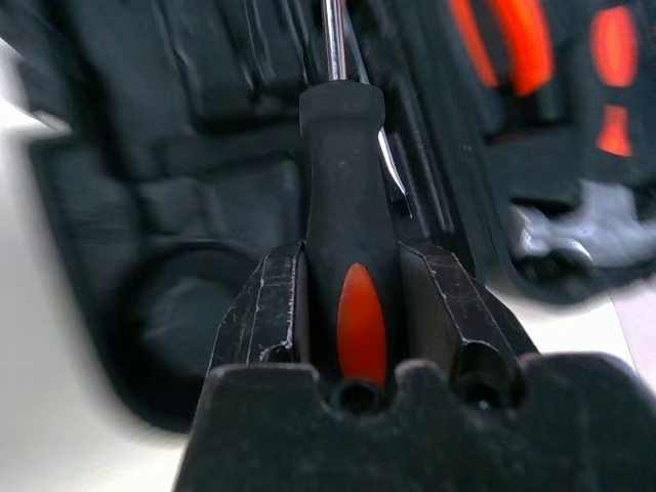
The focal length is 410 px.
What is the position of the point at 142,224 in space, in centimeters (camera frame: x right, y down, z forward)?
(-5.8, -0.7, 13.0)

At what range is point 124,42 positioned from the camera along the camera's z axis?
139 millimetres

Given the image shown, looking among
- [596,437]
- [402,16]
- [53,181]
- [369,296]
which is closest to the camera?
[596,437]

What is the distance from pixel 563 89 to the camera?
0.589 feet

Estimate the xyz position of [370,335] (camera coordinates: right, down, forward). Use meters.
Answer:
(0.010, 0.019, 0.087)

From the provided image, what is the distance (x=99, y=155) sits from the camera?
130 mm

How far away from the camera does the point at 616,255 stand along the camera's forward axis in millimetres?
174

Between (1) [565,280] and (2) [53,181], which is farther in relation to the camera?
(1) [565,280]

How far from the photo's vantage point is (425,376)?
6.1 centimetres

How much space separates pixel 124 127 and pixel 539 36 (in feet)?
0.581

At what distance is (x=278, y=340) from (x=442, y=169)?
0.117 meters

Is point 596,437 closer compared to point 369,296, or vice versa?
point 596,437

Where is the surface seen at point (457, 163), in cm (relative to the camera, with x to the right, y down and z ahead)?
(5.3, -3.2, 15.8)

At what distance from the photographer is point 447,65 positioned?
16.4cm

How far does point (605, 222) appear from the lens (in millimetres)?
175

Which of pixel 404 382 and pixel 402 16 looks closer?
pixel 404 382

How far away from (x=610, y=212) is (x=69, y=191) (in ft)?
0.698

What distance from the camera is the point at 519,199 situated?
0.548ft

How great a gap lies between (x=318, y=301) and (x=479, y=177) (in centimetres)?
10.1

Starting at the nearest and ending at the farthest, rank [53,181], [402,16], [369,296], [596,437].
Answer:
1. [596,437]
2. [369,296]
3. [53,181]
4. [402,16]

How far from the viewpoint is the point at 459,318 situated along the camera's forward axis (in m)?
0.066

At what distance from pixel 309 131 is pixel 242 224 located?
3.9 centimetres

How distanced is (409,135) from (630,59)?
0.129m
